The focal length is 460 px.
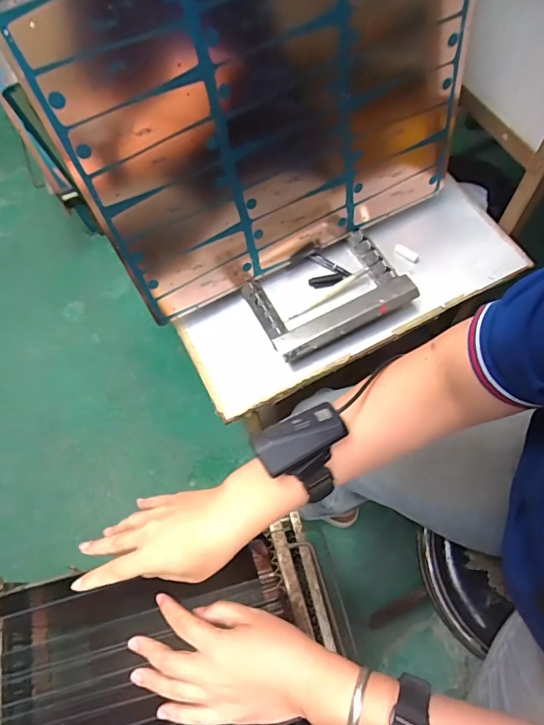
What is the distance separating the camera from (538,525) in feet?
1.069

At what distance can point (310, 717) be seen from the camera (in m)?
0.340

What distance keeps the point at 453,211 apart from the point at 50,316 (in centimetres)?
104.4

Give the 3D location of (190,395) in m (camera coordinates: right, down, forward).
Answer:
(-0.188, 0.079, 1.068)

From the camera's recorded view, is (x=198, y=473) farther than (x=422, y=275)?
Yes

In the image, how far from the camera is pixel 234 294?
2.112ft

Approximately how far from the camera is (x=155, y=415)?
1.042 m

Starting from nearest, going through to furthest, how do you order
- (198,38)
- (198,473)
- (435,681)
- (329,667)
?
(329,667), (198,38), (435,681), (198,473)

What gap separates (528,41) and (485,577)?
2.100 ft

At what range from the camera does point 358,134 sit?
587 millimetres

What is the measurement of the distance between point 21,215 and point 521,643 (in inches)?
62.54

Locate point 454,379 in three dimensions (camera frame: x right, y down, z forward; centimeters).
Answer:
(13.8, 1.4, 34.7)

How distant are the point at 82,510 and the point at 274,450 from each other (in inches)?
31.83

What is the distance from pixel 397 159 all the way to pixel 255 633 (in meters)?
0.573

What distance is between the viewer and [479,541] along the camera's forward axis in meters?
0.565

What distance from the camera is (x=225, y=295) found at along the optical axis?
0.636 metres

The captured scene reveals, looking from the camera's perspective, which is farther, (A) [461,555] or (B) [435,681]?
(B) [435,681]

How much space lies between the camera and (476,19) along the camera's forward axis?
509mm

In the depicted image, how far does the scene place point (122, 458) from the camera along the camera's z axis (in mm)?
1007

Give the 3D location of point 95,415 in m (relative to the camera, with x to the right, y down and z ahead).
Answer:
(-0.424, 0.131, 1.105)

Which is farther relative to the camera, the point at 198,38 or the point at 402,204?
the point at 402,204

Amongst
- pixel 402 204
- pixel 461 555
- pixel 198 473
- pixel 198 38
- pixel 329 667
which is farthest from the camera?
pixel 198 473

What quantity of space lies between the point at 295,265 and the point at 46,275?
3.077 feet
